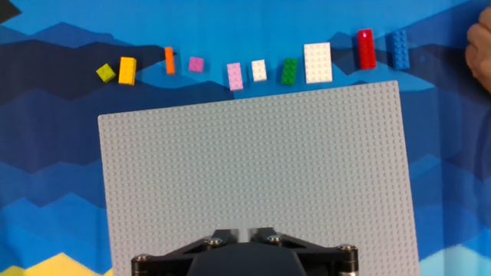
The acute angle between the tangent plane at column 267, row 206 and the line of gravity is 89°.
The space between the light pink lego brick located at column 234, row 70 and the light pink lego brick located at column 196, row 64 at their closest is 0.03 meters.
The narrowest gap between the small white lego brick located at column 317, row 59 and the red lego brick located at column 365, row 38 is 0.03 meters.
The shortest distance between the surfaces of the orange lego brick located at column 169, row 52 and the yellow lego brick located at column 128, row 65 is 0.03 meters.
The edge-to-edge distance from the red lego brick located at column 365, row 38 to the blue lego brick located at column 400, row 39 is 0.02 meters.
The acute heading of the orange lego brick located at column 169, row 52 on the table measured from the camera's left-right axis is 83°.
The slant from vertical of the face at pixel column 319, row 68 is 87°.
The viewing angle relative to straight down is 3°.
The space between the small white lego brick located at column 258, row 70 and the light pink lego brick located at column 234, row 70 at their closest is 0.01 meters.
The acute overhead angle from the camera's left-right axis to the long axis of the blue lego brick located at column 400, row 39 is 88°.
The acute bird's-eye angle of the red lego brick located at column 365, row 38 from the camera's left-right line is 82°.
